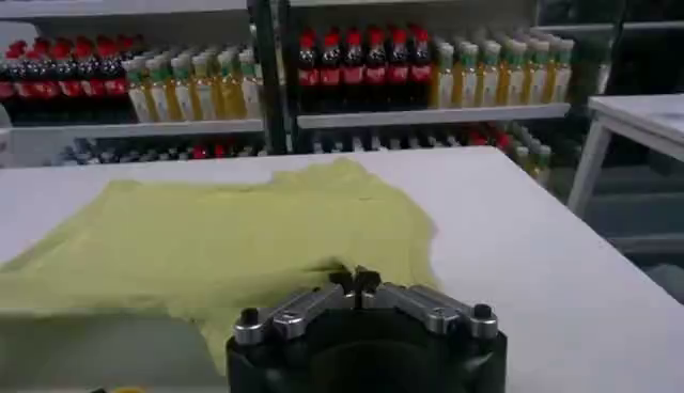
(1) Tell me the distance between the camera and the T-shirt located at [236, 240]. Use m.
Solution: 0.448 m.
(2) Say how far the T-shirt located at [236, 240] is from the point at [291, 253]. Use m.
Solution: 0.080 m.
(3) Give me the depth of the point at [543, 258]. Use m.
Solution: 0.402 m.
